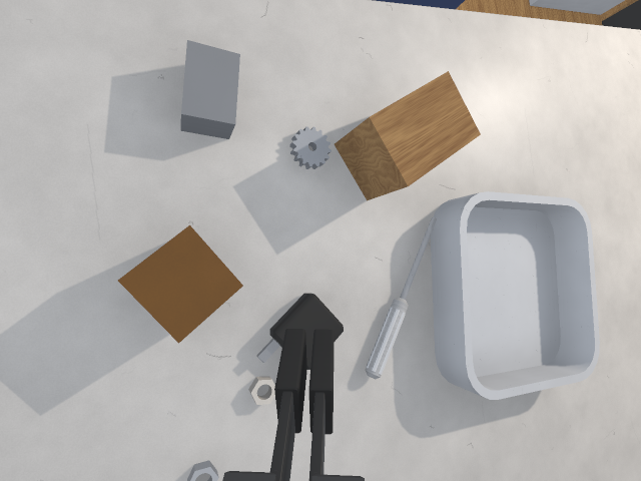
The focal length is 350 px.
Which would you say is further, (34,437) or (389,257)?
(389,257)

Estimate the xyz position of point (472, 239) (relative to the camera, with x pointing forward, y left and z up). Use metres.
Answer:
(0.324, -0.139, 0.000)

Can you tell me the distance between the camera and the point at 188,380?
0.23 meters

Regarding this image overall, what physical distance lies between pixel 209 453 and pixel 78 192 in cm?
18.3

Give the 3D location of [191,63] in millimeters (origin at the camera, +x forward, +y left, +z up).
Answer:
(215, 78, 108)

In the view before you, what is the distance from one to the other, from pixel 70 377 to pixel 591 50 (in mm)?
596

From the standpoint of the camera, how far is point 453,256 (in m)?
0.28

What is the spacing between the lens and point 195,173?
239 mm

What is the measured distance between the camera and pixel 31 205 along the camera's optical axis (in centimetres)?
20.3

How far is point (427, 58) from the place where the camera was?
0.32 m

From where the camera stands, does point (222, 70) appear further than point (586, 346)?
No

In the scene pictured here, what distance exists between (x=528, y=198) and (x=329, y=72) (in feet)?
0.66

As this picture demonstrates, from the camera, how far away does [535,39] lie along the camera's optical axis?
1.251ft

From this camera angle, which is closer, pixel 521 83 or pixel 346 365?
pixel 346 365

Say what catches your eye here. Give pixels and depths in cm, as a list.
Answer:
- charger (305,318): 24.3 cm
- gear (304,151): 26.1 cm
- screwdriver (395,317): 27.6 cm
- nut (265,397): 24.1 cm
- block (209,90): 21.8 cm
- cube (181,284): 18.9 cm

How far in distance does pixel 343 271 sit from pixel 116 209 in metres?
0.16

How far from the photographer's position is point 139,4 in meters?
0.23

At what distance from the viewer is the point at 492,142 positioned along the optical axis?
34.6cm
